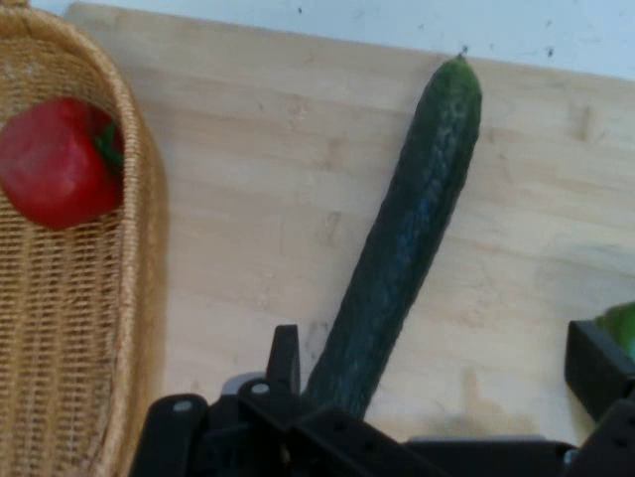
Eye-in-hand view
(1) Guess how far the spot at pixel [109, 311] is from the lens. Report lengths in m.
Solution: 0.376
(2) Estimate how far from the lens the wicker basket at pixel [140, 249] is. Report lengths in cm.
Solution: 31.9
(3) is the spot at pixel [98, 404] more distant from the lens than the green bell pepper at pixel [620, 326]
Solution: Yes.
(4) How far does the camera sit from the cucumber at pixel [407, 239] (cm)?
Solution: 32.4
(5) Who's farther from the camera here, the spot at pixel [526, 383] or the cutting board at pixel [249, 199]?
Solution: cutting board at pixel [249, 199]
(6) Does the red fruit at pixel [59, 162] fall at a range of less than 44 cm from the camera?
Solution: Yes.
